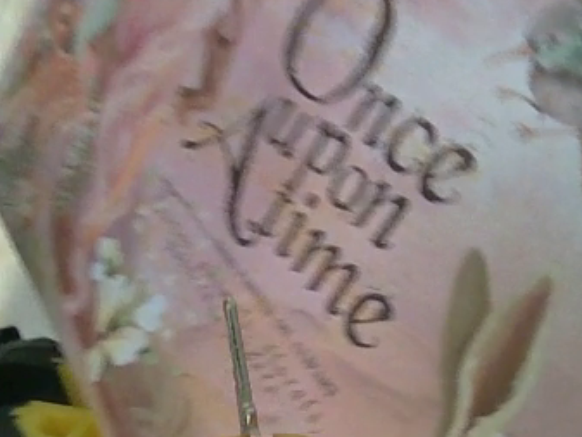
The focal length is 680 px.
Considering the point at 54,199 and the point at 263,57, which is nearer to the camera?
the point at 263,57

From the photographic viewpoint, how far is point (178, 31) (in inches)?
6.79

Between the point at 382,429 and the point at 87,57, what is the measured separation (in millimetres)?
143

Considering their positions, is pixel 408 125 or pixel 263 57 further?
pixel 263 57

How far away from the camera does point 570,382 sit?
9.5 centimetres

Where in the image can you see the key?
(237, 375)

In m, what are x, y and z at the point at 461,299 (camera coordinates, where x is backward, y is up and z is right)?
(-0.108, -0.013, 0.027)

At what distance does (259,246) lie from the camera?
140mm

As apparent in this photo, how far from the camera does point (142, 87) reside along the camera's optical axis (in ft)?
0.589

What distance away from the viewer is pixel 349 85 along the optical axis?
0.131m

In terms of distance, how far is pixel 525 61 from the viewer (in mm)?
108

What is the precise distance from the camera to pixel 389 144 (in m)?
0.123

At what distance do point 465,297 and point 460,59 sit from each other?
4.0 centimetres

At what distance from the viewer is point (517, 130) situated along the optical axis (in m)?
0.107

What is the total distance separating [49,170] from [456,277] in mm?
140

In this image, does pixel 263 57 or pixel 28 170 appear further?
pixel 28 170

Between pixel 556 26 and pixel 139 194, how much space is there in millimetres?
106

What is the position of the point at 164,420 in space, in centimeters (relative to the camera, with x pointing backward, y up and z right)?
(-15.0, -4.5, -2.8)
